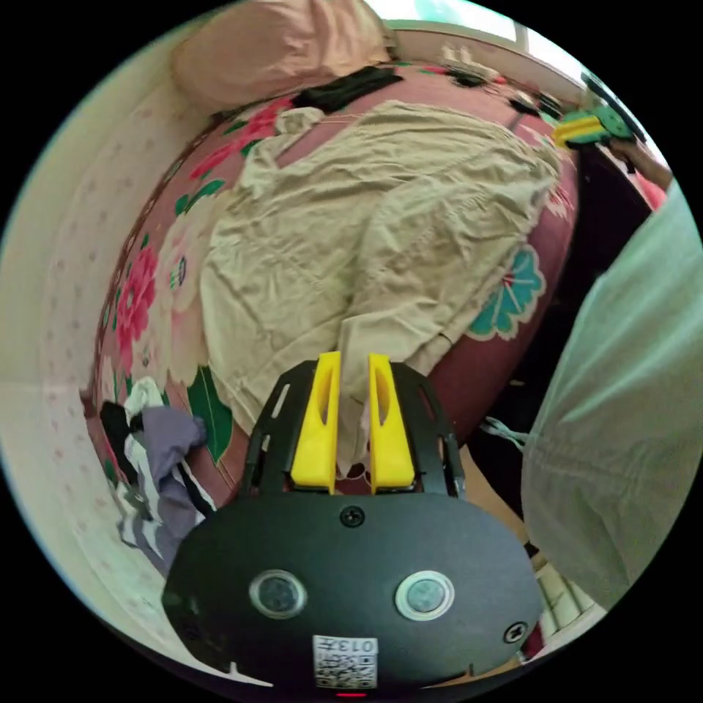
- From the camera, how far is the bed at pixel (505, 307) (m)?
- 0.248 m
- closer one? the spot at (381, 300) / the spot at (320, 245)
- the spot at (381, 300)
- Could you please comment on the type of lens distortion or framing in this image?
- Circular fisheye view with black corners.
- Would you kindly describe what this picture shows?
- A black gripper with yellow fingers is held over a beige garment spread on a floral-patterned bed, with other clothes nearby and a person at the right.
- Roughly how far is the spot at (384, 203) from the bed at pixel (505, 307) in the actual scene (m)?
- 0.237 m
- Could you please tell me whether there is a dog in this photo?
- No, there is no dog to be seen in the photo.
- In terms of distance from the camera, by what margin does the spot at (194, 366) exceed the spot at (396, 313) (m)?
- 0.144 m
